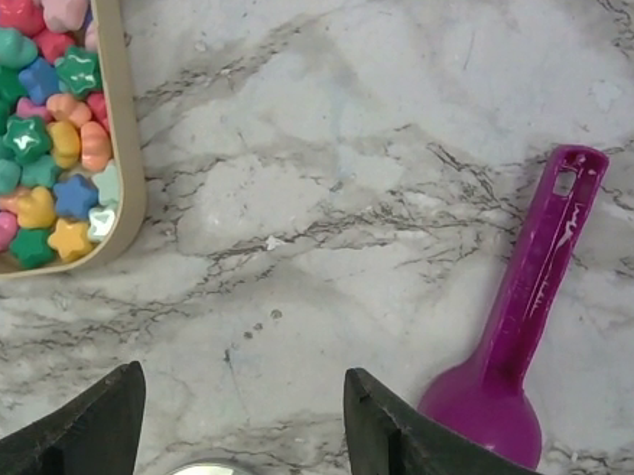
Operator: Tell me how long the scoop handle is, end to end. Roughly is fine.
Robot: The maximum extent of the scoop handle is roughly 11 cm.
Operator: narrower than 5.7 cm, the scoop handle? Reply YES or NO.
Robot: YES
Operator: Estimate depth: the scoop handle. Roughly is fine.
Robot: The scoop handle is at a depth of 26 cm.
